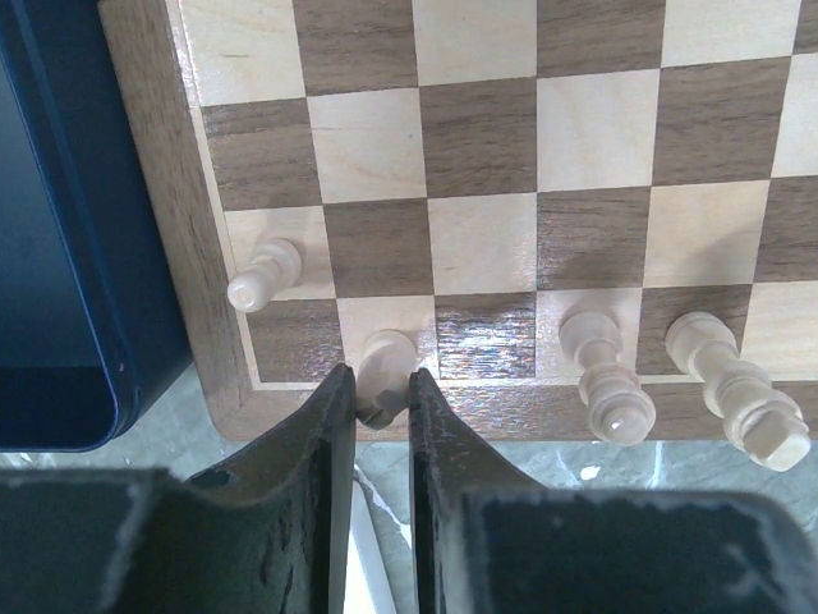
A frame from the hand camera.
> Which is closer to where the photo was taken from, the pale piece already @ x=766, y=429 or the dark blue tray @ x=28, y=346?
the pale piece already
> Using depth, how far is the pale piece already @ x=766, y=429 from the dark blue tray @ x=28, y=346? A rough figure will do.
about 10 in
